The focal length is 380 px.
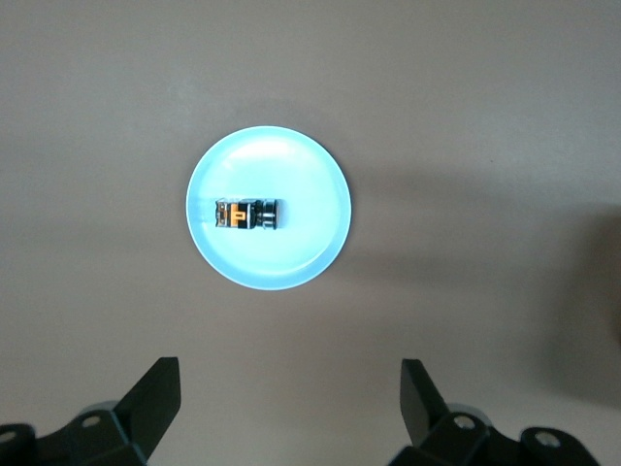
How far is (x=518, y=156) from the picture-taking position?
420 millimetres

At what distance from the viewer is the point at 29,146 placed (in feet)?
1.40

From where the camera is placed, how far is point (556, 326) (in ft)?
1.53

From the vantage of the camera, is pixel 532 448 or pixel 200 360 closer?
pixel 532 448

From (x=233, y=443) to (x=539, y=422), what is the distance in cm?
41.4

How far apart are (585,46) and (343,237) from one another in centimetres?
32.6

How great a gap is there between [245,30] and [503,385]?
20.84 inches

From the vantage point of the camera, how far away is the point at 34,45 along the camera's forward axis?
403 mm

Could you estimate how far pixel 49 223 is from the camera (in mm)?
448

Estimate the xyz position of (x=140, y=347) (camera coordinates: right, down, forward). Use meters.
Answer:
(-0.224, 0.142, 0.482)

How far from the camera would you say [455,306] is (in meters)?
0.46

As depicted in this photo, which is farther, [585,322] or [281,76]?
[585,322]

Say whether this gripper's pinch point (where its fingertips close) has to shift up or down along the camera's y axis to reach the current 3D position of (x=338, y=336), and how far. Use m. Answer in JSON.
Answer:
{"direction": "down", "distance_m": 0.063}

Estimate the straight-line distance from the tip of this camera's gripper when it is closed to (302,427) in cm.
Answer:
39.2

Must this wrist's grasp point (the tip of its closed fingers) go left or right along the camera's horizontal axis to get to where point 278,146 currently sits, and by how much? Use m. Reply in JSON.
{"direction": "left", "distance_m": 0.028}

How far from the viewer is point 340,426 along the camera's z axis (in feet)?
1.65

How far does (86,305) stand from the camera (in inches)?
18.52

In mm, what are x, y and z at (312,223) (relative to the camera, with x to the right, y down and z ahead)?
(-1, -16, 437)

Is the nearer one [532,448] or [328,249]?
[532,448]

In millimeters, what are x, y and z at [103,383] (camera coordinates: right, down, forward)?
(-280, 195, 496)

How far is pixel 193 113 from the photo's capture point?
0.42 m

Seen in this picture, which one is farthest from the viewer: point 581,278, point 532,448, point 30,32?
point 581,278

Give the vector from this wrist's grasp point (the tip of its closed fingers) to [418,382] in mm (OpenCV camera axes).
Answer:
(46, -12, -36)

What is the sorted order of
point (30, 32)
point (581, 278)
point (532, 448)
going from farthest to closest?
point (581, 278)
point (30, 32)
point (532, 448)

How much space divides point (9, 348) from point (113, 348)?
13.7cm

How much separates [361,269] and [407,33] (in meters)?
0.26

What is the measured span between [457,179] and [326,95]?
17.5cm
